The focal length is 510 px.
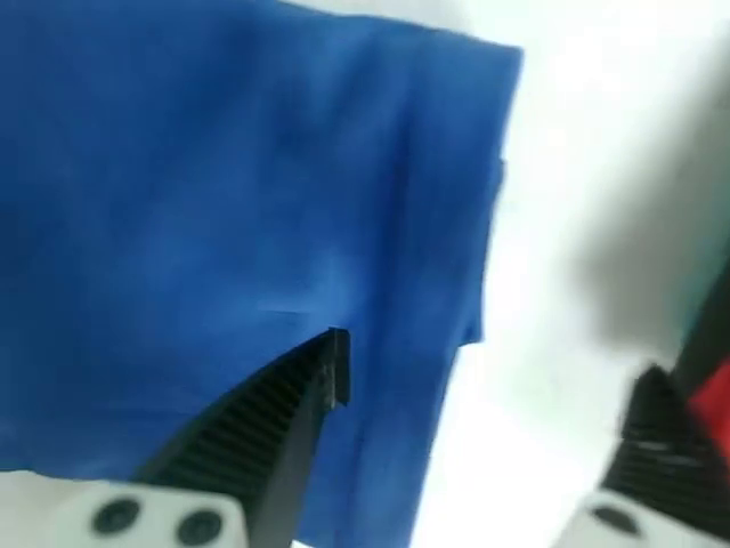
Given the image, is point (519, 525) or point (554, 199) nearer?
point (554, 199)

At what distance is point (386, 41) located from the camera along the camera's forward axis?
0.423 ft

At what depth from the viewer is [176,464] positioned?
85 mm

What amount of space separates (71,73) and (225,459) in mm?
111

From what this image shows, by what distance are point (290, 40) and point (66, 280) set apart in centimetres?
9.7

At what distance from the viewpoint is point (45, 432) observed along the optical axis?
172 millimetres

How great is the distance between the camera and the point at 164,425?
169 mm

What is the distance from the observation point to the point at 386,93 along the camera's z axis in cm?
13.1

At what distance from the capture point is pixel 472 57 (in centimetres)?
12.7

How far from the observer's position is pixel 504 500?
184 mm

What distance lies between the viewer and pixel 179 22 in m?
0.130

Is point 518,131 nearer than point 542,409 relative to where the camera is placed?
Yes

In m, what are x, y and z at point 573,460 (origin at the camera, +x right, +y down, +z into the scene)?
(0.067, 0.063, 0.176)

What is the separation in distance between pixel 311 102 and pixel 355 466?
0.115 m

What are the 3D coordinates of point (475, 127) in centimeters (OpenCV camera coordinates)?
(2.5, -3.7, 13.1)

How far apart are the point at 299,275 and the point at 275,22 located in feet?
0.222

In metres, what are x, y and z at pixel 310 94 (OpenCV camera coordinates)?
(-0.017, -0.047, 0.134)

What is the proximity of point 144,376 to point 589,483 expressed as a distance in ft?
0.505

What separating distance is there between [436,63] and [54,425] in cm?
16.5

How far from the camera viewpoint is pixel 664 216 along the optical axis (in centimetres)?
14.5
